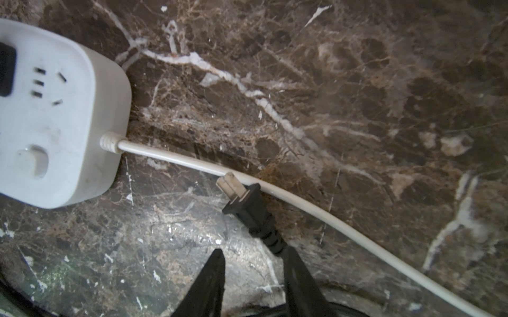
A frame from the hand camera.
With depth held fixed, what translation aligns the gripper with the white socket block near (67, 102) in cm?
Approximately 10.8 cm left and 6.9 cm up.
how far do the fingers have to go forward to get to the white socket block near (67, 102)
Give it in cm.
4.1 cm along the approach axis.
